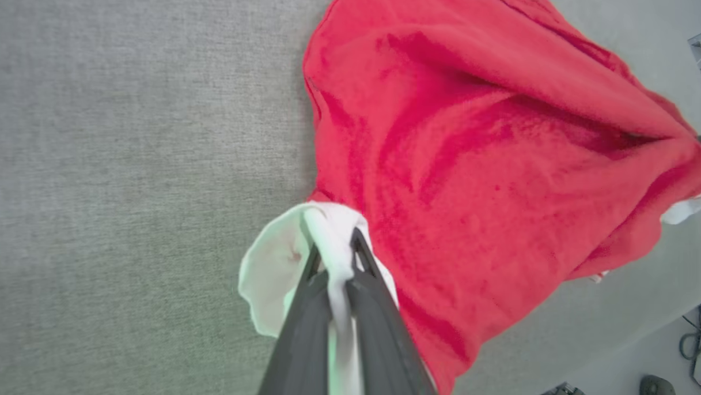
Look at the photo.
(1) From where this photo was taken, how far away is pixel (379,46)?
Solution: 148 mm
(2) What's the distance between pixel (114,259) and pixel (265,130)?
Solution: 89 mm
(3) Find the distance between pixel (63,23) and the camera.
Solution: 120 mm
(4) distance camera pixel (265,130)
Solution: 142 mm
(5) Find the depth of pixel (659,127).
Solution: 200 mm
